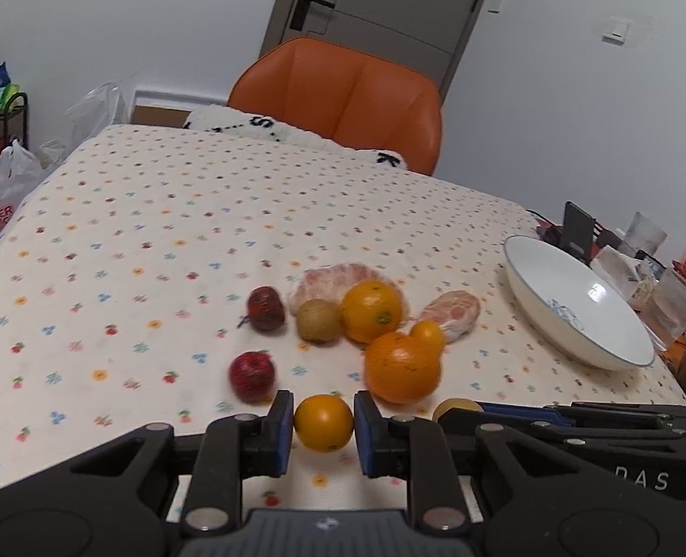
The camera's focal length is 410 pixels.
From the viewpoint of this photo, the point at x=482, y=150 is 154 cm away.
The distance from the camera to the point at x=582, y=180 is 108 cm.
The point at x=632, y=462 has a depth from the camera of 10 cm.
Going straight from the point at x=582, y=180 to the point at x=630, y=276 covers 75 cm.
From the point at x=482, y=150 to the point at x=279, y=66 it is 101 cm.
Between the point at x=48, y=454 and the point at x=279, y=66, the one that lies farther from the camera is the point at x=279, y=66.
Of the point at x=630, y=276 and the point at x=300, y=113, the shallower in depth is the point at x=630, y=276.
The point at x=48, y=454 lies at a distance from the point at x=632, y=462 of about 22 cm.
